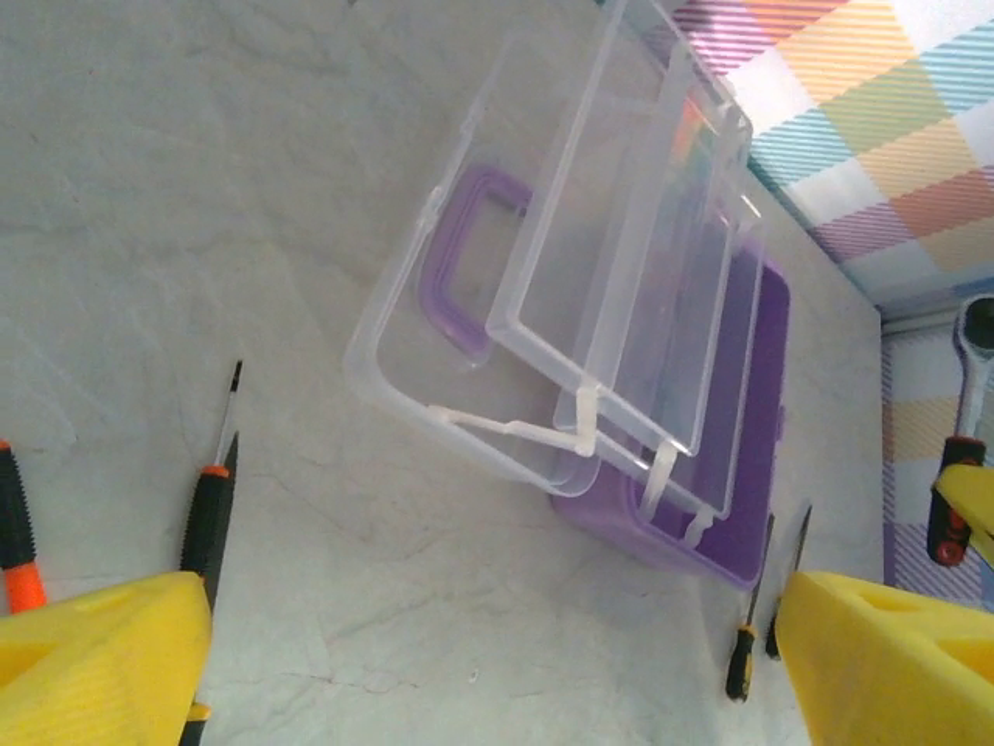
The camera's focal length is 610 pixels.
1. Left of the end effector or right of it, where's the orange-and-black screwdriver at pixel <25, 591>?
left
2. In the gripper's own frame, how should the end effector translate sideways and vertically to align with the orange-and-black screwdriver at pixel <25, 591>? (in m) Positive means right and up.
-0.169, -0.094
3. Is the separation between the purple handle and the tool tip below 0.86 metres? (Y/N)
Y.
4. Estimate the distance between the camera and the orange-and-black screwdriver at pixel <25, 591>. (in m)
0.219
